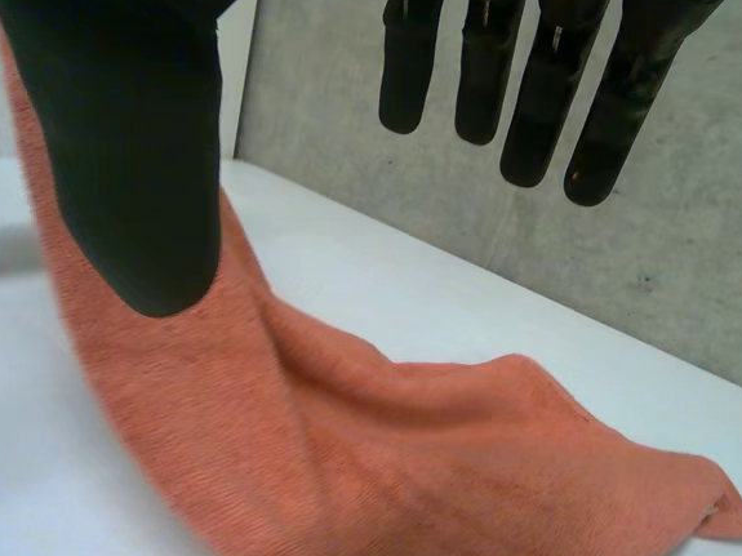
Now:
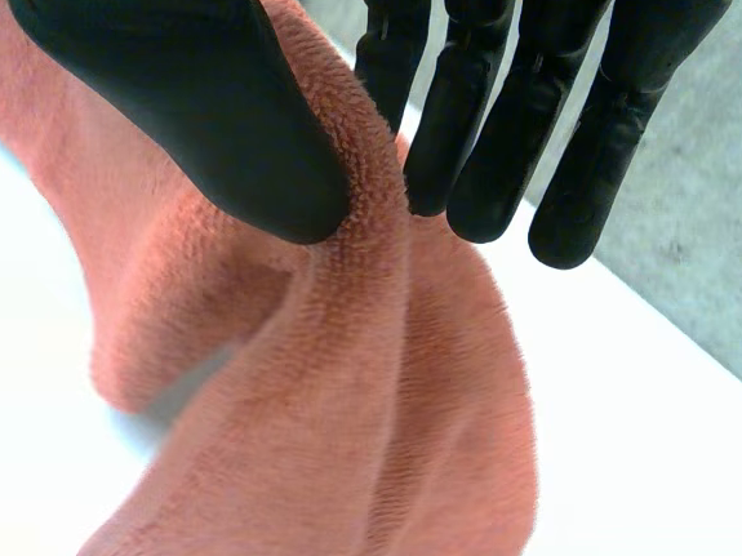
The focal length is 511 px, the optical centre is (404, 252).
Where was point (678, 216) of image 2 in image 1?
[635, 249]
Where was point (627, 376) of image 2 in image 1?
[644, 408]
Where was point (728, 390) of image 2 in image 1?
[741, 401]
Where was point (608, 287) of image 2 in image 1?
[595, 331]
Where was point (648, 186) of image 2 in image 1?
[600, 230]
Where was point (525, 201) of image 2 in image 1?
[493, 274]
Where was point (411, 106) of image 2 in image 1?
[362, 214]
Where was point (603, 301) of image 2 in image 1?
[595, 345]
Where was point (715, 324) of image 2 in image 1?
[705, 341]
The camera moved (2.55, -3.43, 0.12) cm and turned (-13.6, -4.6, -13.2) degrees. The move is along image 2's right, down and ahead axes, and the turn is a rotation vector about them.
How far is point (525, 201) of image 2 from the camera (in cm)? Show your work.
Match in image 1: (493, 274)
Lens distortion: small
Corrected for the turn = (493, 274) rotated by (13.6, 4.6, 13.2) degrees = (544, 177)
Disparity in y = 177 - 201 = -24 px
Pixels from centre = 177 - 252 = -75 px
Depth = (focal length * move down - pixels from centre * move ahead) / disparity = (511 * (-3.43) - (-75) * 0.12) / (-24) = (-1752.73 - (-9)) / (-24) = -1743.73 / (-24) = 72.7 cm
